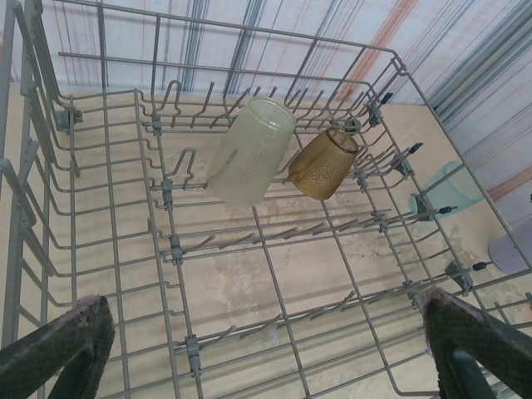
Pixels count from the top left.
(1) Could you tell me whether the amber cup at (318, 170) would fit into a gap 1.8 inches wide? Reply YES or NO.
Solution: NO.
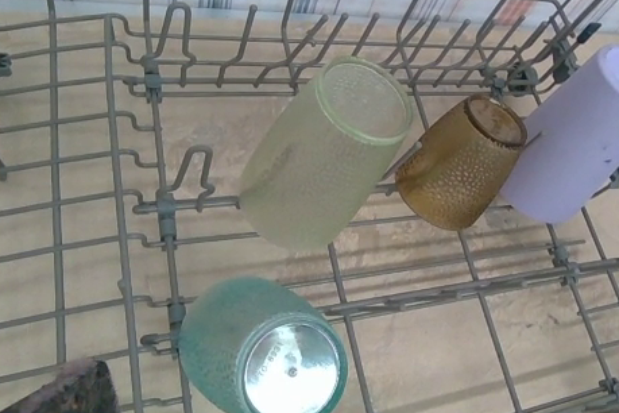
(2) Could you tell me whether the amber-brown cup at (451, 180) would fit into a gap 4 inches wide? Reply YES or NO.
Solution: YES.
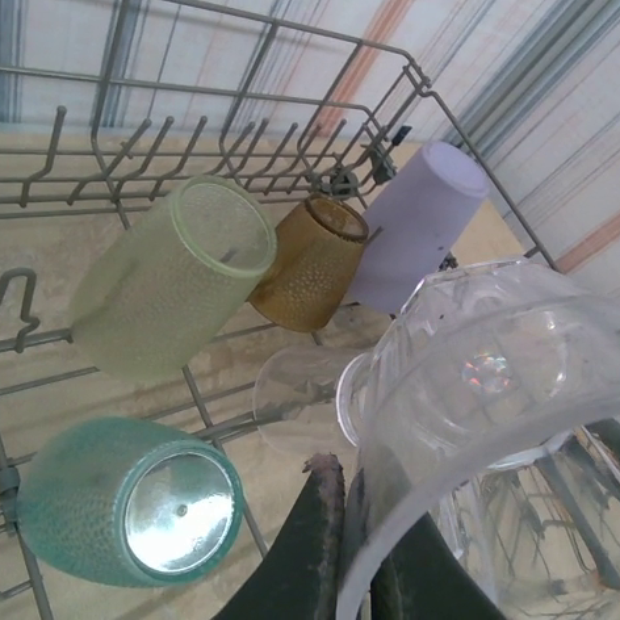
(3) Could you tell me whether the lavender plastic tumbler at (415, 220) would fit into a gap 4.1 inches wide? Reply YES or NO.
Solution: YES.
